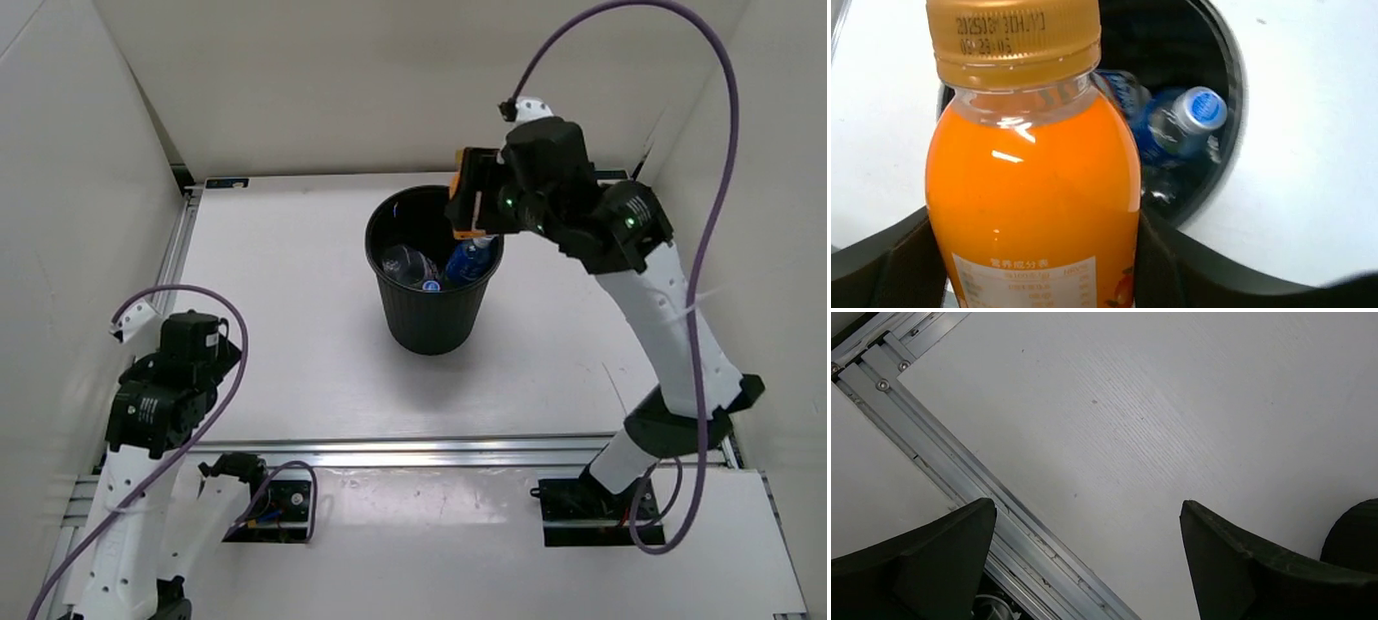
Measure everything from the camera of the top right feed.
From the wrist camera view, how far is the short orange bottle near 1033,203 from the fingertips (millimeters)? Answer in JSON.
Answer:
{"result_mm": 54}
